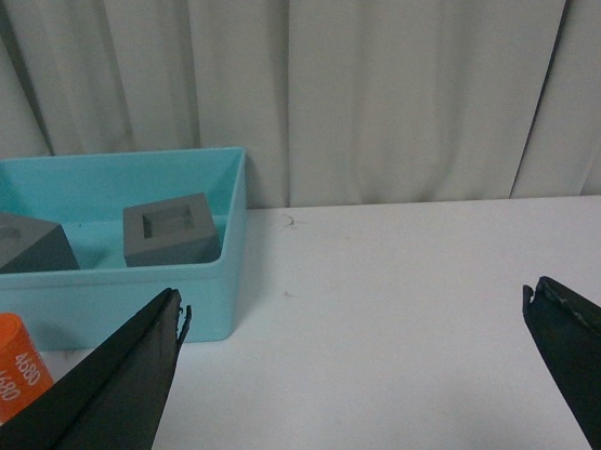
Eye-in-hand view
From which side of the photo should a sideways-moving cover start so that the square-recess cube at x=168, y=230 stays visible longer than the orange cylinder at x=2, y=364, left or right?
Left
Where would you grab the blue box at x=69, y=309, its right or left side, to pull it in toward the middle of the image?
Right
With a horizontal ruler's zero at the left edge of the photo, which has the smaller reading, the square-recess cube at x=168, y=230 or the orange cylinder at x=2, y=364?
The orange cylinder
